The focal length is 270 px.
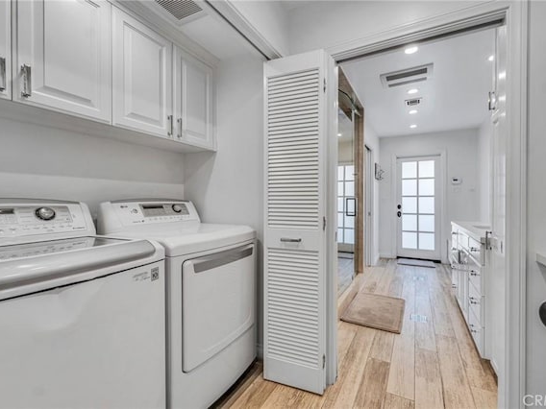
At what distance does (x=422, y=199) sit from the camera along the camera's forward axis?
5201 millimetres

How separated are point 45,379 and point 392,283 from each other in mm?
3793

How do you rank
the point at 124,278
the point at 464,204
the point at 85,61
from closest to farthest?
the point at 124,278
the point at 85,61
the point at 464,204

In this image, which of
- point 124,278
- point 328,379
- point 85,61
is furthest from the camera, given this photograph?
point 328,379

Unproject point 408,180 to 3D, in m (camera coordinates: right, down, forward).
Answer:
(2.72, -0.49, 5.33)

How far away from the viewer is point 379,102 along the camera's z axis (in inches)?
141

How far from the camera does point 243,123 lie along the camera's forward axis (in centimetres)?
203

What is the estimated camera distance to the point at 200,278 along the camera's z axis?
144 centimetres

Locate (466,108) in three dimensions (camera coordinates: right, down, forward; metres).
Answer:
(2.79, -1.38, 3.79)

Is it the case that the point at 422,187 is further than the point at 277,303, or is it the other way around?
the point at 422,187

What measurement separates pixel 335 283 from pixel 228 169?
3.78ft

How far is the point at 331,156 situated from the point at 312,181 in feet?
0.70

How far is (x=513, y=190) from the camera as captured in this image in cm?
123

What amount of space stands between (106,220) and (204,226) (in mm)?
608

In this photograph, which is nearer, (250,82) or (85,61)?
(85,61)

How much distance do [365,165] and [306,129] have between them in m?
3.13

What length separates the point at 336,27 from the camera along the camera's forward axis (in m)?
1.66

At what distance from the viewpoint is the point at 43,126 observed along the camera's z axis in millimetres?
1474

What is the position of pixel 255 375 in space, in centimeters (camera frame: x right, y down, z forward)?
(-12, 116, 184)

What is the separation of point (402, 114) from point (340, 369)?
3664 millimetres

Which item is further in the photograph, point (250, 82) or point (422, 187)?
point (422, 187)

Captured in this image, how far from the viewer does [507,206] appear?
4.14 ft

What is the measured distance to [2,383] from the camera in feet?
2.62
